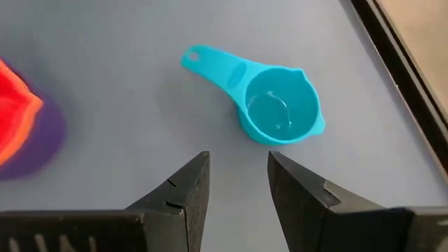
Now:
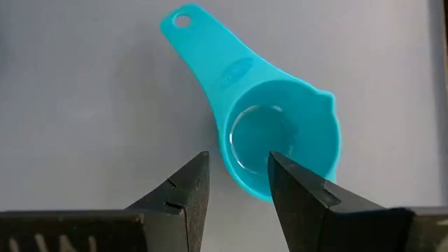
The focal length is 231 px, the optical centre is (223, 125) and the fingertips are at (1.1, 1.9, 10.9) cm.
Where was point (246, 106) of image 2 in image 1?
[251, 95]
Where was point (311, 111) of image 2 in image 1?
[292, 85]
